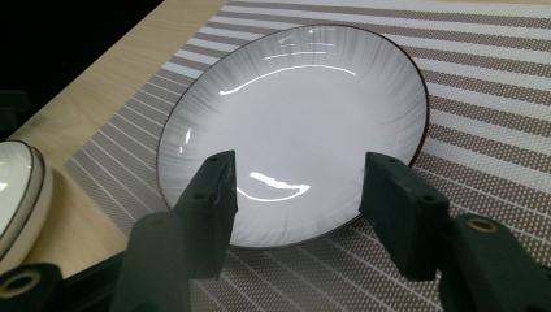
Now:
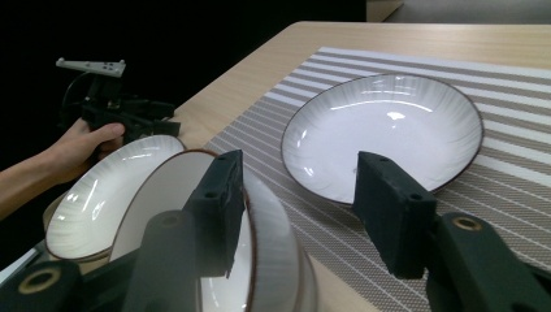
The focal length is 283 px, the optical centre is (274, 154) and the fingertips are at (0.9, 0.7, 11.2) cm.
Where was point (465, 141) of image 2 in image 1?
[407, 118]
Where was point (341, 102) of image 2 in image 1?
[248, 71]
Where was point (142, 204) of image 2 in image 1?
out of view
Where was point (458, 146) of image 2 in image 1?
[397, 126]
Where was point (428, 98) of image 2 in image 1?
[358, 56]
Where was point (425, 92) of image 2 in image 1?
[354, 49]
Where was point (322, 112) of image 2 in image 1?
[223, 88]
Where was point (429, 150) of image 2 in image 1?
[360, 134]
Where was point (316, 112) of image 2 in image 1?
[214, 89]
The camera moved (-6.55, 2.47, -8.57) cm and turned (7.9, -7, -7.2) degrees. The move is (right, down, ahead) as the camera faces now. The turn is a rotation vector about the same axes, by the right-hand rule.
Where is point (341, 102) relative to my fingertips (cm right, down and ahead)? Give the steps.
Match in image 1: (248, 71)
Lens distortion: small
Without the rotation = (248, 71) rotated by (-7.9, 7, 7.2) degrees = (291, 112)
Parallax in x = 291 - 341 = -50 px
Pixels from centre = 291 - 274 = 17 px
Depth = (focal length · move right - pixels from centre · move ahead) / parallax = (283 · (-6.55) - 17 · (-8.57)) / (-50) = (-1853.65 - (-145.69)) / (-50) = -1707.96 / (-50) = 34.2 cm
Right of the camera ≈ 8.0 cm
Down from the camera ≈ -6.4 cm
Offset = (right, down, depth) - fingertips = (8.0, -6.4, 34.2) - (0.9, 0.7, 11.2) = (7.1, -7.1, 23.0) cm
Would closing now pinch that exact spot? no
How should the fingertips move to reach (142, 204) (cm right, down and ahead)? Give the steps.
Match in image 1: out of view, so can't triangulate
Depth ≈ 19.6 cm
Right of the camera = (x - centre x) · depth / focal length = (142 - 274) · 19.6 / 283 = -9.1 cm
Down from the camera = (y - centre y) · depth / focal length = (204 - 154) · 19.6 / 283 = 3.5 cm
Offset = (right, down, depth) - fingertips = (-9.1, 3.5, 19.6) - (0.9, 0.7, 11.2) = (-10.0, 2.8, 8.4) cm
Would closing now pinch that exact spot? no
